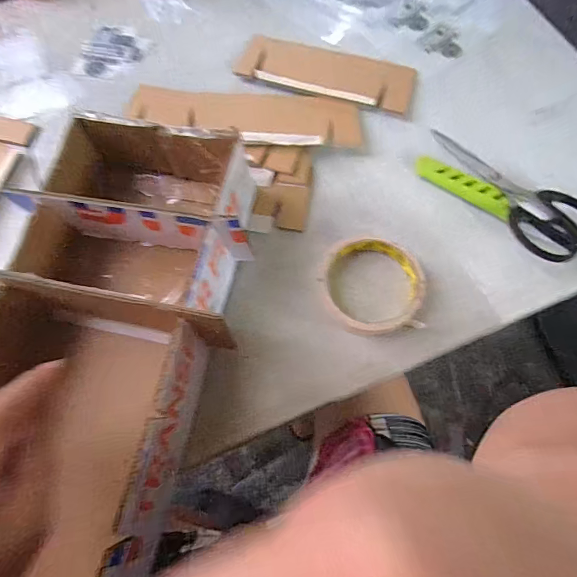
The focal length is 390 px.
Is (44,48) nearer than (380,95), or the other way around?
(380,95)

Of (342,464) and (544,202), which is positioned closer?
(544,202)

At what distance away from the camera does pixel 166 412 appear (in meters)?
0.268

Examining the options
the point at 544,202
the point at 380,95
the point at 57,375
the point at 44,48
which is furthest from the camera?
the point at 44,48

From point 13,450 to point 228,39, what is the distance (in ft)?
1.638

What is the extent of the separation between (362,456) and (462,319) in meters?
0.244

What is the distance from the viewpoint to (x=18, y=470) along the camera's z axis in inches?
8.30

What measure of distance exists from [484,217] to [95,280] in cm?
38.1

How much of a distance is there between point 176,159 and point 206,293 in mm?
141

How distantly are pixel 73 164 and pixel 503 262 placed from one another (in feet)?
1.365

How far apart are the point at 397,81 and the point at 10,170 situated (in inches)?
17.19

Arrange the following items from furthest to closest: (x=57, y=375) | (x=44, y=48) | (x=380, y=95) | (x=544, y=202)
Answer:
(x=44, y=48) > (x=380, y=95) > (x=544, y=202) > (x=57, y=375)

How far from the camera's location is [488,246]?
0.362 m

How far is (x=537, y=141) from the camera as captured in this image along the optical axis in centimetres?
41.4

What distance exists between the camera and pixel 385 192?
1.319 feet

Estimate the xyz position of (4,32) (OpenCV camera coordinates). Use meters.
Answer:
(-0.358, -0.322, 0.481)

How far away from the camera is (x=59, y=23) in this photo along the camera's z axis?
0.487m

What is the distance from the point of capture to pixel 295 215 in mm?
386

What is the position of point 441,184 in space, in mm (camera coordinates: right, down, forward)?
(153, -105, 391)

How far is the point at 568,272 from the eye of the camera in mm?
365

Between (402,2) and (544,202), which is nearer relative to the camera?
(544,202)

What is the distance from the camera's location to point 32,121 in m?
0.436

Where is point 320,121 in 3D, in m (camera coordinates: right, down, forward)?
(0.034, -0.178, 0.415)
